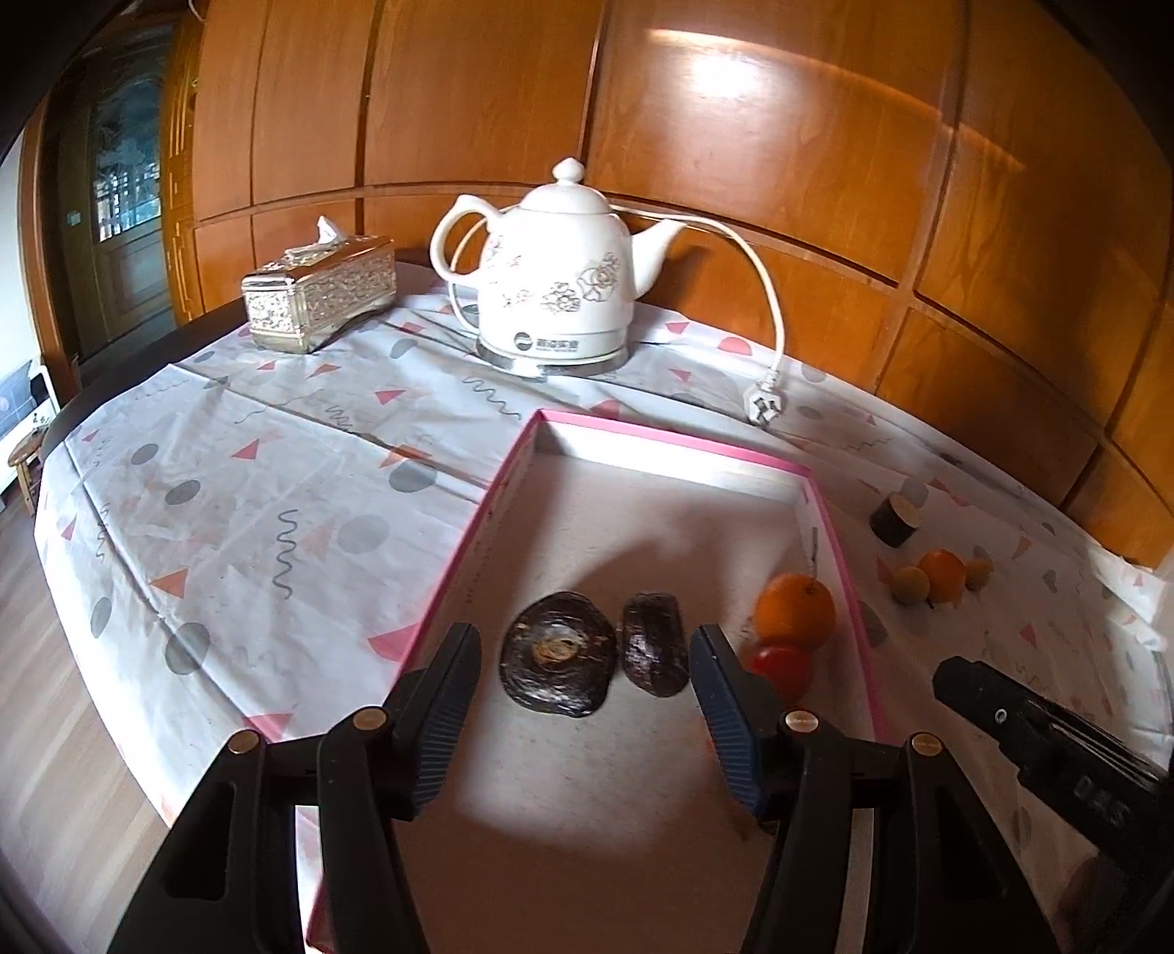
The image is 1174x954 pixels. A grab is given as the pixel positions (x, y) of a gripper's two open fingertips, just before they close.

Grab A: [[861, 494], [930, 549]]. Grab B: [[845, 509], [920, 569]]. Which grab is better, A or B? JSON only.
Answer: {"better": "A", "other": "misses"}

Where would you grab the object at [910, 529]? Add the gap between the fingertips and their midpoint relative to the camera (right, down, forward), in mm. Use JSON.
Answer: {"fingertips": [[868, 499], [924, 543]], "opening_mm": 58, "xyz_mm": [238, 7, 283]}

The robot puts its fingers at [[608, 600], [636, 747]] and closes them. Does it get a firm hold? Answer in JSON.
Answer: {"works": true}

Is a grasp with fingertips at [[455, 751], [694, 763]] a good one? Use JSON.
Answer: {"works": false, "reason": "misses"}

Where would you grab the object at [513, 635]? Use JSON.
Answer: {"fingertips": [[474, 665], [679, 655]]}

